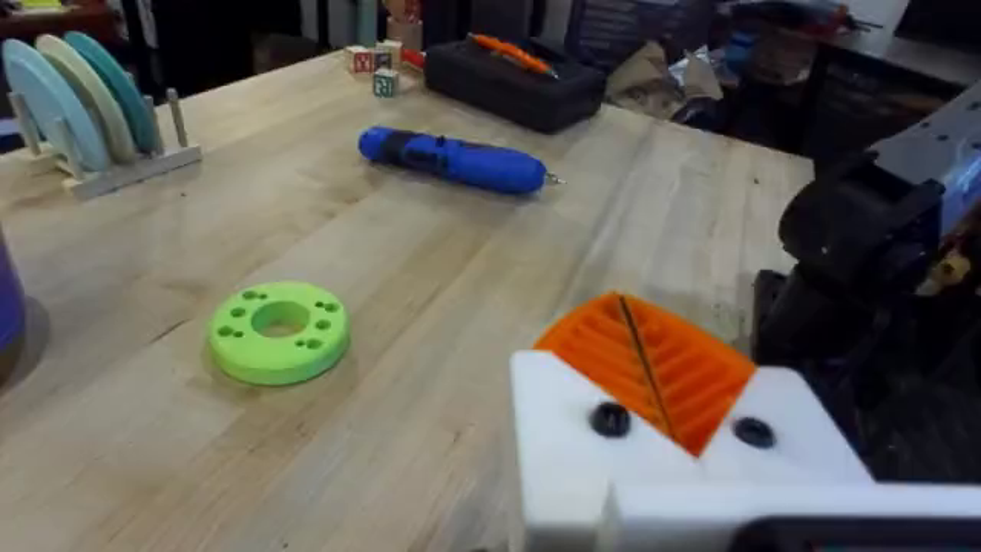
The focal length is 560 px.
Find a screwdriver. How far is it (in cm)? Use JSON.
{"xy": [452, 158], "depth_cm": 59.2}
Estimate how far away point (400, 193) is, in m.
0.58
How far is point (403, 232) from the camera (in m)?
0.52
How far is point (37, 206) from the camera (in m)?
0.48
